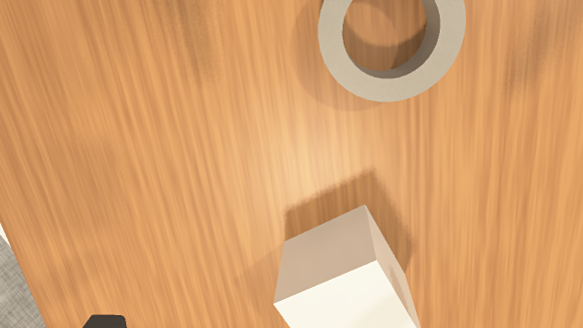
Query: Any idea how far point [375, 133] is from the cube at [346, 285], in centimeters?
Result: 6.2
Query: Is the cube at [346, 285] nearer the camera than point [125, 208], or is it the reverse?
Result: cube at [346, 285]
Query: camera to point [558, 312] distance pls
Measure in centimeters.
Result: 18.9
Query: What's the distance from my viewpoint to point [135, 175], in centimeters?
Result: 17.9
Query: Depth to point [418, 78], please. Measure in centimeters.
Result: 13.6
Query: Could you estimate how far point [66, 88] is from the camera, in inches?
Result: 6.6
